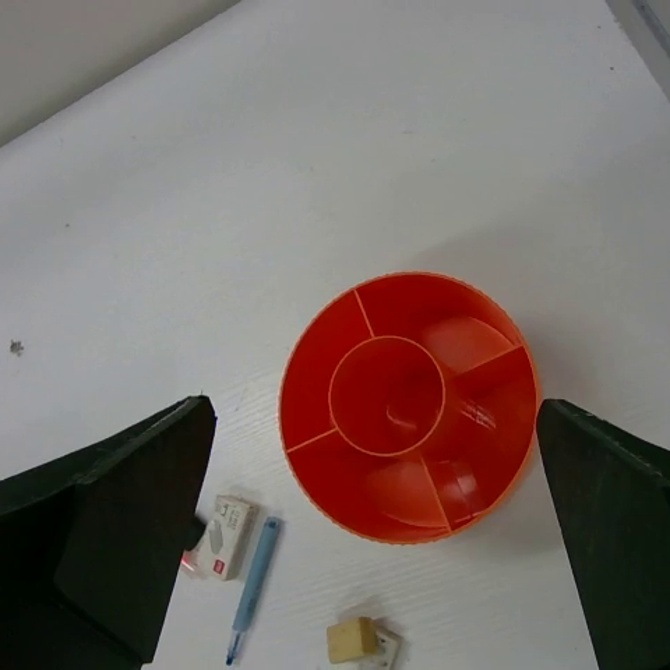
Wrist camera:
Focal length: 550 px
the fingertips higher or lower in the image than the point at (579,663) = Higher.
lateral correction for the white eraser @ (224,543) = Left.
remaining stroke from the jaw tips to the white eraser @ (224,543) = 6 cm.
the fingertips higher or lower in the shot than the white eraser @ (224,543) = Higher.
